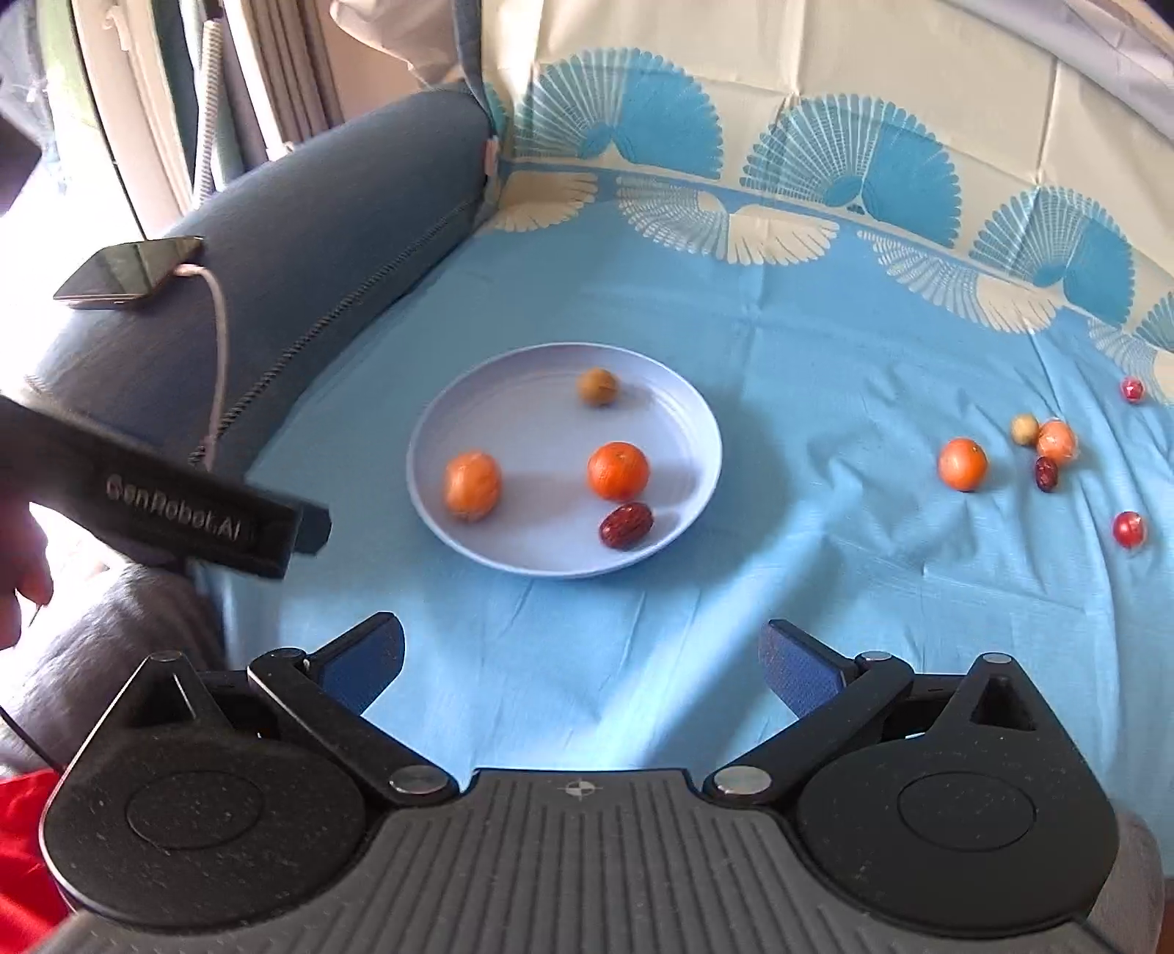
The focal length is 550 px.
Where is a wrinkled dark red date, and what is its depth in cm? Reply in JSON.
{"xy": [629, 521], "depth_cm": 30.9}
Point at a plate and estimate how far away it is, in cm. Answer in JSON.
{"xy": [515, 409], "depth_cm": 38.0}
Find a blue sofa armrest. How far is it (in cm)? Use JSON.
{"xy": [312, 243], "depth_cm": 39.1}
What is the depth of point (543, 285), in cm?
49.6
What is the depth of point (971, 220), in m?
0.473
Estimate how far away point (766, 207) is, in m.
0.564
